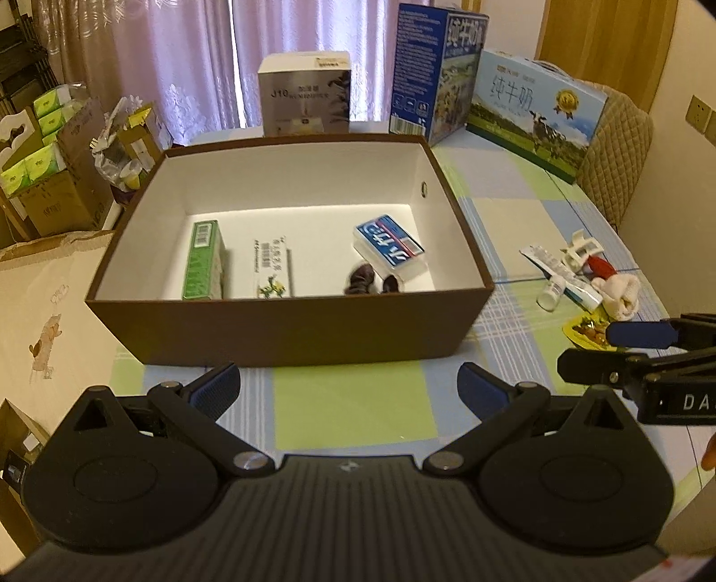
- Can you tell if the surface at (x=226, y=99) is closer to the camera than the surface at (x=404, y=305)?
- No.
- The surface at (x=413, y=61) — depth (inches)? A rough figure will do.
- 18 inches.
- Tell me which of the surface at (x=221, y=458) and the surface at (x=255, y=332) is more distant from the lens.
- The surface at (x=255, y=332).
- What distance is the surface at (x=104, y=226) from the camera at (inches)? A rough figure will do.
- 34 inches.
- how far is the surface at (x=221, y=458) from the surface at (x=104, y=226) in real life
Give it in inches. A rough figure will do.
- 45 inches.
